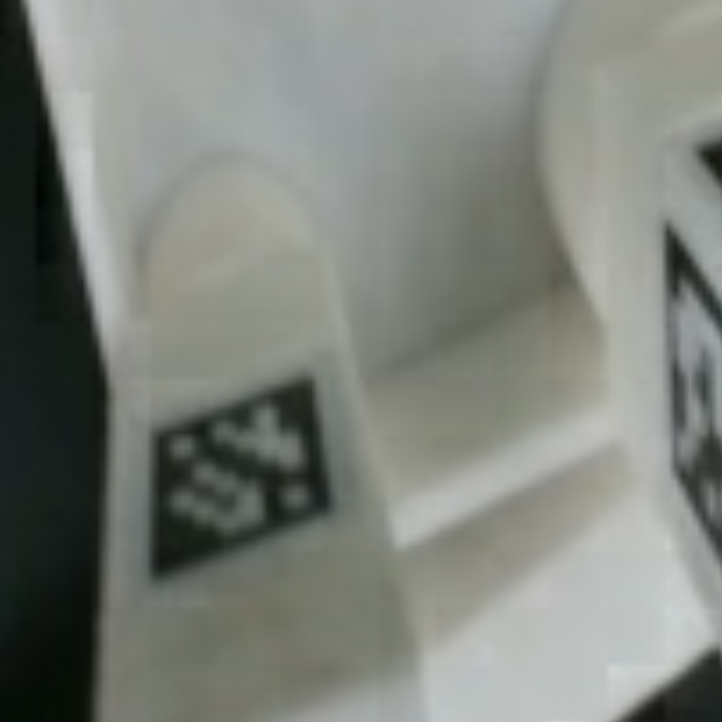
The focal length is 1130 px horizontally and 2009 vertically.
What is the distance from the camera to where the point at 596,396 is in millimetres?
172

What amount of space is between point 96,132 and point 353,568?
6.4cm

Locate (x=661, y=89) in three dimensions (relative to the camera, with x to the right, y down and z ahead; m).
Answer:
(0.039, -0.020, 0.149)

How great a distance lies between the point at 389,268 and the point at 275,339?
0.156 ft

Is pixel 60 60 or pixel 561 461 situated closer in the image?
pixel 60 60

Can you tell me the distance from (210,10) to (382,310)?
0.133ft

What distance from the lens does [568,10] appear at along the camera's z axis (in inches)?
7.17

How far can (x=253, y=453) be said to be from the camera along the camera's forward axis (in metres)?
0.129

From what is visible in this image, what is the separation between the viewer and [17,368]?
186mm

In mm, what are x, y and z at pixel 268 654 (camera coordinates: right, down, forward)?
(-9, 16, 108)

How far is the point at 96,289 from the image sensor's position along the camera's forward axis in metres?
0.154

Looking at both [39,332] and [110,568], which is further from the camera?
[39,332]

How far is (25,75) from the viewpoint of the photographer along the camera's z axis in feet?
0.574

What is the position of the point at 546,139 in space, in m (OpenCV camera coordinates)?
(0.030, -0.020, 0.184)

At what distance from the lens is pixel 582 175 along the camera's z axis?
17.0 cm

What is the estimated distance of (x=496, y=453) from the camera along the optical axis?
0.559ft

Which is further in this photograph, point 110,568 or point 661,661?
point 661,661

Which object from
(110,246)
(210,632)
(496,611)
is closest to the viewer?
(210,632)

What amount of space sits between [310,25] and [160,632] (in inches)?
3.14

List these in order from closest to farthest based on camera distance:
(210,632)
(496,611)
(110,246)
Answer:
(210,632) < (110,246) < (496,611)

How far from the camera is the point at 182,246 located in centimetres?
16.8

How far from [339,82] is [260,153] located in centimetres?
1.4

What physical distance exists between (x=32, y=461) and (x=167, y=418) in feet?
0.204
